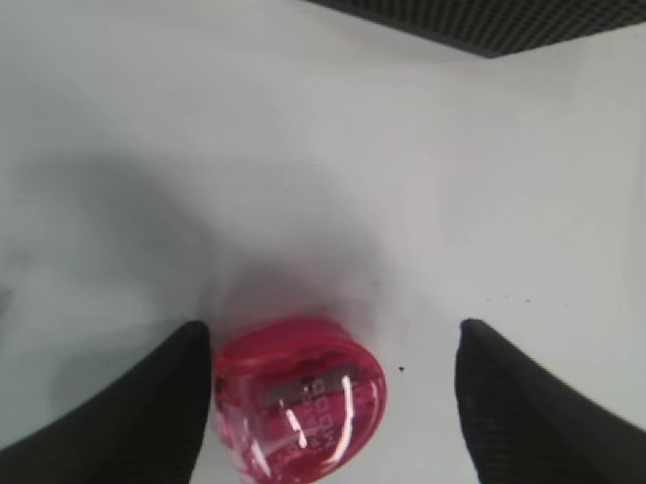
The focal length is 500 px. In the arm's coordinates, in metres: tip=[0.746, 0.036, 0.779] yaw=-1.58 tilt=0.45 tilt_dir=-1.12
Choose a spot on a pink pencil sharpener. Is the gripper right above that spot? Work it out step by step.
Pink pencil sharpener: at (300, 398)
Spot straight below the gripper: (333, 356)
Offset right in the picture ≈ -0.009 m
Offset up in the picture ≈ -0.007 m
Picture right, in the arm's axes = (cos(yaw), sin(yaw)) = (cos(-1.58), sin(-1.58)) = (-0.009, -1.000)
Picture up, in the arm's axes = (-sin(yaw), cos(yaw)) = (1.000, -0.009)
Move = offset right · picture right + offset up · picture up = -0.009 · (-0.009, -1.000) + (-0.007) · (1.000, -0.009) = (-0.007, 0.009) m
Goal = tip + move = (0.746, 0.036) + (-0.007, 0.009) = (0.739, 0.045) m
Distance to move = √((-0.007)² + 0.009²) = 0.011 m
Lined up (within 0.02 m)? 0.011 < 0.02, so yes
